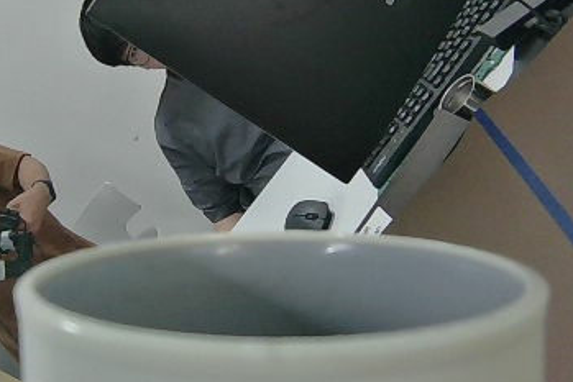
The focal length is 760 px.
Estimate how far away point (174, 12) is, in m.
0.715
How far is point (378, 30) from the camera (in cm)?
75.9
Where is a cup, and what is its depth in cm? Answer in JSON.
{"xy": [256, 376], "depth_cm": 10.1}
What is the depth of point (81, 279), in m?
0.162
